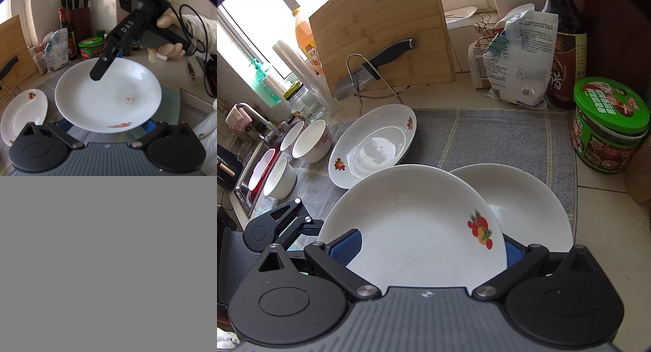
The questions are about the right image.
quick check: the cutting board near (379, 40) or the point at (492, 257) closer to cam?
point at (492, 257)
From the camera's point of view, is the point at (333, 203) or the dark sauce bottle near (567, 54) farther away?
point at (333, 203)
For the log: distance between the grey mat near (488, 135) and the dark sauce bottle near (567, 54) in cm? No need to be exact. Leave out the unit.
16
